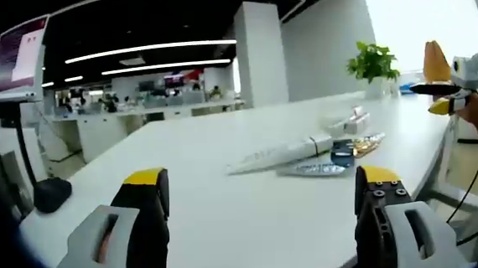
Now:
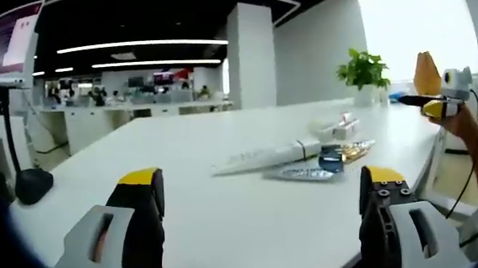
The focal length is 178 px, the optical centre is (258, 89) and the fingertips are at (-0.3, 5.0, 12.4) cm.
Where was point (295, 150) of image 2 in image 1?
[307, 146]
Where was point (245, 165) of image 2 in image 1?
[259, 163]
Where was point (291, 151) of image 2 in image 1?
[303, 147]
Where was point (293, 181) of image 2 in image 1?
[307, 177]
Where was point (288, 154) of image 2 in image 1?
[301, 151]
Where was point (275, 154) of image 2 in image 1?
[287, 151]
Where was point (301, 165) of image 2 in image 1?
[314, 161]
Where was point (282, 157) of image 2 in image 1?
[294, 153]
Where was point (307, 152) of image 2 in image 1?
[319, 148]
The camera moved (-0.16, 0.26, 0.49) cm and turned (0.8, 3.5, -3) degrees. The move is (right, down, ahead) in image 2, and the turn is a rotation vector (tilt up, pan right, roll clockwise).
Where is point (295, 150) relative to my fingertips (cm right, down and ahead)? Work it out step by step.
In image 1: (307, 146)
Lens distortion: small
Without the rotation = (307, 146) rotated by (-0.8, -3.5, 3) degrees = (293, 150)
Shift in x = 293 - 295 = -2 px, too small to triangulate
Estimated depth ≈ 27.8 cm
Right of the camera ≈ 6.1 cm
Down from the camera ≈ 10.0 cm
Offset = (right, down, depth) - fingertips = (6.1, 10.0, 27.8) - (-0.3, 5.0, 12.4) = (6.4, 5.0, 15.4) cm
Between the fingers? no
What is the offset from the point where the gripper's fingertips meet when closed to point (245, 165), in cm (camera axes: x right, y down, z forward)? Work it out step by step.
In image 1: (259, 163)
Lens distortion: small
Without the rotation = (259, 163) rotated by (-0.8, -3.5, 3) degrees = (244, 166)
Shift in x = 244 - 245 = -1 px, too small to triangulate
Estimated depth ≈ 26.0 cm
Right of the camera ≈ -2.0 cm
Down from the camera ≈ 11.9 cm
Offset = (right, down, depth) - fingertips = (-2.0, 11.9, 26.0) - (-0.3, 5.0, 12.4) = (-1.7, 6.9, 13.6) cm
Between the fingers? no
